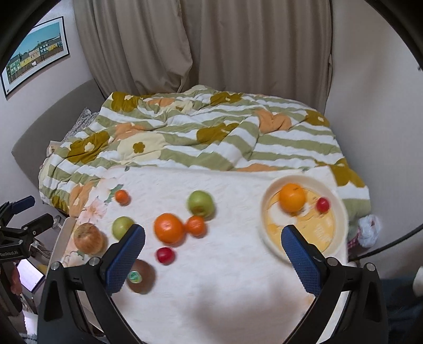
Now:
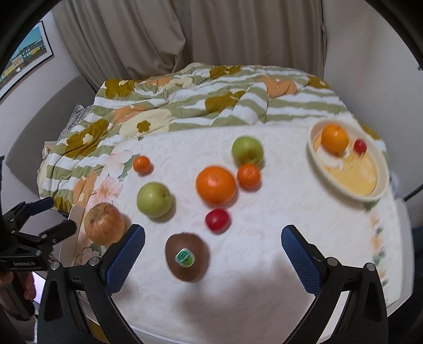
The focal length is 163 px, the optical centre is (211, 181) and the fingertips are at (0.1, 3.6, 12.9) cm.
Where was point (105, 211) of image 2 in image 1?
[89, 231]
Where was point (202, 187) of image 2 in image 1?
[157, 229]
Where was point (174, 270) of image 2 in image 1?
[127, 283]
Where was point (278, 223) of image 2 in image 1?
[211, 267]
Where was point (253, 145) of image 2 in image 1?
[203, 201]
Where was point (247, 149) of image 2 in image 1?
[197, 204]
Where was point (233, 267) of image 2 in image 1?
[170, 291]
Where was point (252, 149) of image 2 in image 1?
[201, 204]
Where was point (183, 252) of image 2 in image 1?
[133, 273]
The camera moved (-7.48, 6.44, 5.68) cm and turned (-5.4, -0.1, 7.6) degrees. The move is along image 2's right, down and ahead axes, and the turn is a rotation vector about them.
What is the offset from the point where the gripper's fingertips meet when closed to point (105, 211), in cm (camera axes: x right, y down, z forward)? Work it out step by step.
Same point in image 1: (89, 231)
Lens distortion: too large to triangulate
Estimated depth ~ 20.1 cm
Right of the camera ~ -15.9 cm
Down from the camera ~ 4.6 cm
From the fingertips = (right, down, depth) - fingertips = (-15.9, 4.6, 20.1) - (0.1, 3.6, 12.9) = (-16.0, 1.0, 7.2) cm
Between the fingers? no
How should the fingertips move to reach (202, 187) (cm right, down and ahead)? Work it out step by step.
Same point in image 1: (157, 229)
Lens distortion: too large to triangulate
Estimated depth ~ 21.8 cm
Right of the camera = (x - centre x) * depth / focal length = (202 - 211) * 21.8 / 163 = -1.2 cm
Down from the camera = (y - centre y) * depth / focal length = (187 - 181) * 21.8 / 163 = 0.8 cm
From the fingertips = (right, down, depth) - fingertips = (-1.2, 0.8, 21.8) - (0.1, 3.6, 12.9) = (-1.3, -2.8, 8.9) cm
Between the fingers? no
